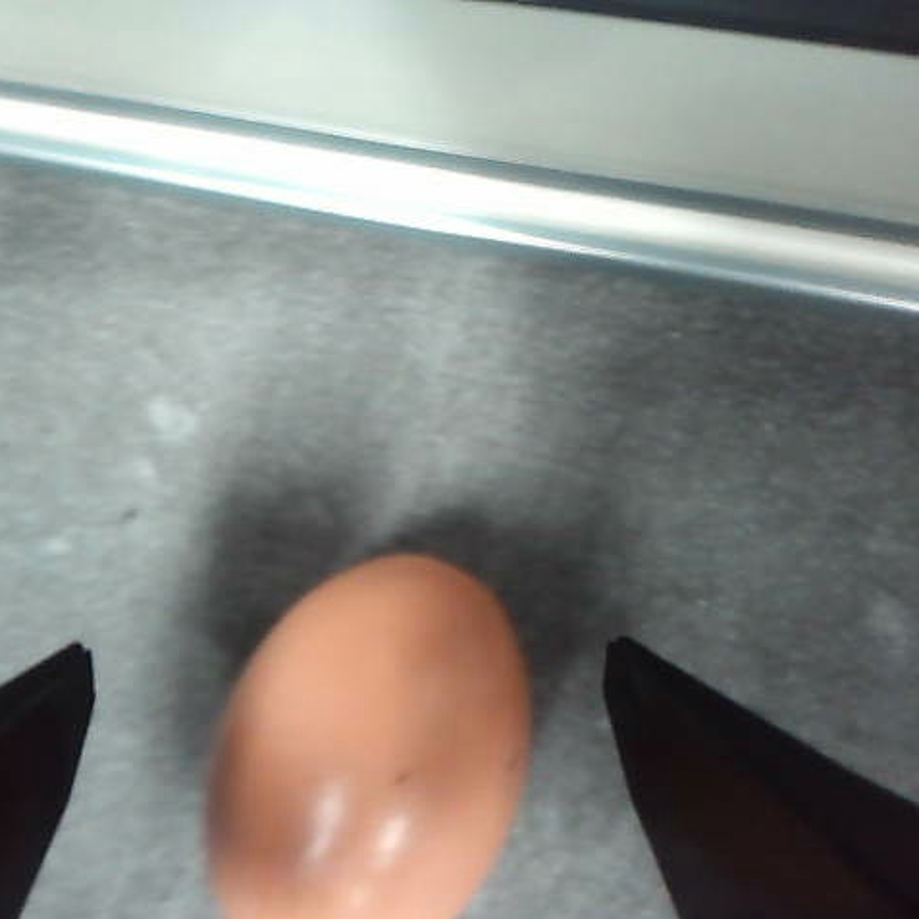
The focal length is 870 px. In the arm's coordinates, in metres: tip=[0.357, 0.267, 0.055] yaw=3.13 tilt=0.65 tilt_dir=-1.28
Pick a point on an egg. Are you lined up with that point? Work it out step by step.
Egg: at (374, 746)
Where the gripper would land if lowered vertically: (355, 668)
Error right in the picture ≈ 0.005 m
Error up in the picture ≈ -0.009 m
Picture right, in the arm's axes = (cos(yaw), sin(yaw)) = (cos(3.13), sin(3.13)) = (-1.000, 0.012)
Picture up, in the arm's axes = (-sin(yaw), cos(yaw)) = (-0.012, -1.000)
Move = error right × picture right + error up × picture up = 0.005 × (-1.000, 0.012) + (-0.009) × (-0.012, -1.000) = (-0.005, 0.009) m
Goal = tip + move = (0.357, 0.267) + (-0.005, 0.009) = (0.352, 0.276) m
Distance to move = √((-0.005)² + 0.009²) = 0.010 m
Lined up (within 0.02 m)? 0.010 < 0.02, so yes
